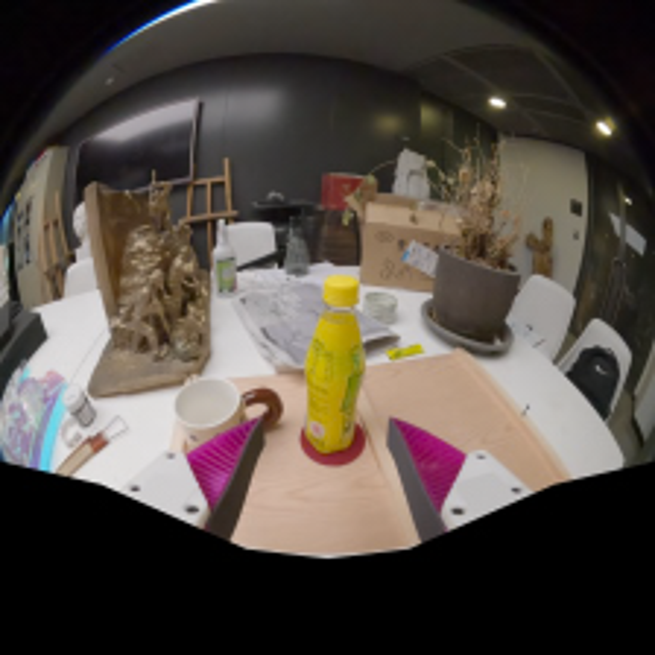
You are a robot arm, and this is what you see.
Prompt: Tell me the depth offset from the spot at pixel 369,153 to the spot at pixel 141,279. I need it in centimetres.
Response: -168.8

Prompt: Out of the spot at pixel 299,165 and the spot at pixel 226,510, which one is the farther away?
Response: spot at pixel 299,165

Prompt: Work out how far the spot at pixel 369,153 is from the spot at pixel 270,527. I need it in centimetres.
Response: 278.2

